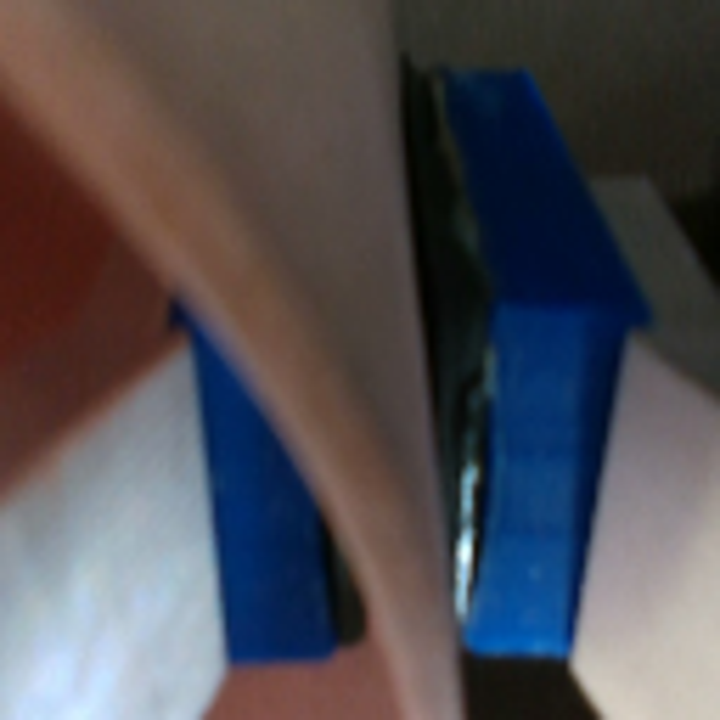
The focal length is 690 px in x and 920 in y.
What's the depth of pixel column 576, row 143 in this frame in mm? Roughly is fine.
about 482 millimeters
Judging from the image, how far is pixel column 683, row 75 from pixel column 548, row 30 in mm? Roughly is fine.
about 98 millimeters
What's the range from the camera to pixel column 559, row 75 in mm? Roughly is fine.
about 463 millimeters
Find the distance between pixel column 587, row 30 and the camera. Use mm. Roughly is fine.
about 453 millimeters
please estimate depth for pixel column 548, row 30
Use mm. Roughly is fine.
about 451 millimeters
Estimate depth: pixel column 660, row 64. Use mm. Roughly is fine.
about 465 millimeters
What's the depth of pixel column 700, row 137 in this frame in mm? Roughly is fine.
about 488 millimeters
